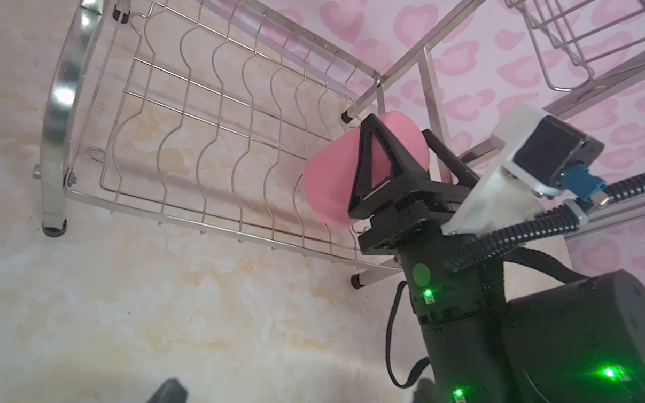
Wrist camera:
Operator: More than 100 cm between the camera and pixel 242,46? Reply YES or NO.
Robot: NO.
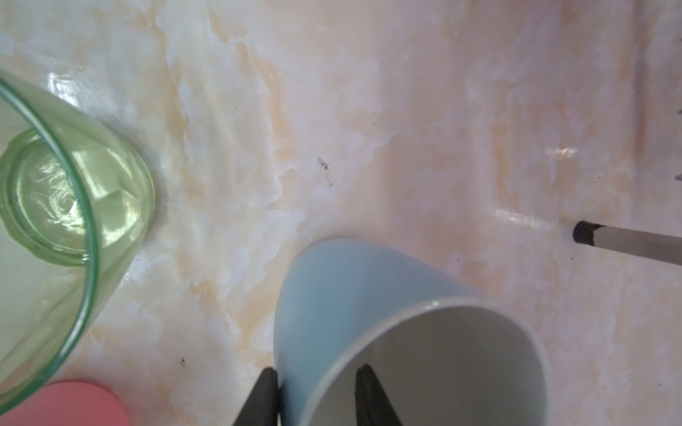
Operator: More than 40 cm between the camera and pixel 655,47? Reply YES or NO.
Robot: NO.
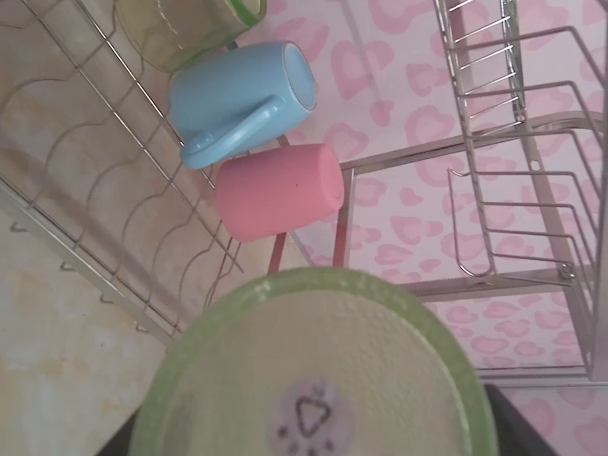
Operator: More than 10 cm between the camera and pixel 367,302? Reply YES or NO.
Robot: NO.
